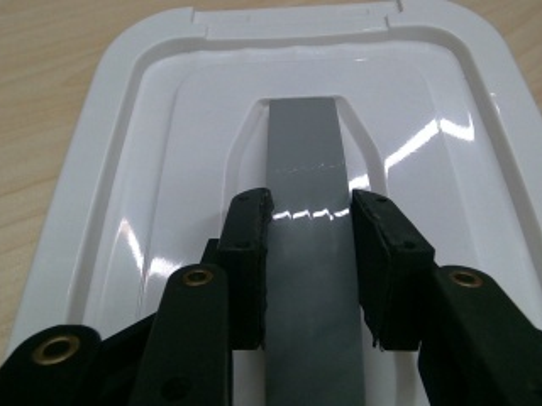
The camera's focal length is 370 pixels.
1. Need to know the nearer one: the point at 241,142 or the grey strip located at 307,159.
The grey strip located at 307,159.
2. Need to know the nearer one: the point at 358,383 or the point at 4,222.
The point at 358,383.
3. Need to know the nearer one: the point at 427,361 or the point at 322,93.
The point at 427,361.
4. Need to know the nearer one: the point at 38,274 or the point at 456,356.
The point at 456,356.
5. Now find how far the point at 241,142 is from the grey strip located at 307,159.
0.036 m.
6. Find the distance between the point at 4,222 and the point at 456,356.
0.152 m.
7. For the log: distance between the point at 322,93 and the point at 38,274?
0.126 m.
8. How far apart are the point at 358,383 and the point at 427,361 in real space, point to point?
0.017 m.
